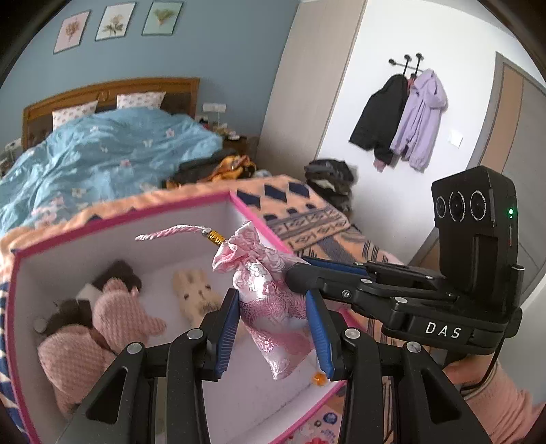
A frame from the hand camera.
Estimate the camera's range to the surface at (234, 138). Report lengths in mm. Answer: about 1783 millimeters
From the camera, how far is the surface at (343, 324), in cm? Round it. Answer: about 8 centimeters
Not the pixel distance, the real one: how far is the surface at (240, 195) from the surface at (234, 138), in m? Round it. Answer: about 1.61 meters
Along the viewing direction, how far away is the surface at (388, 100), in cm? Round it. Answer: about 103 centimeters
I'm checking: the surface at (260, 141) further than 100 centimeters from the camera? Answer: yes
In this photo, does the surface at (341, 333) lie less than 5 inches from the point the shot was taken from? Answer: yes
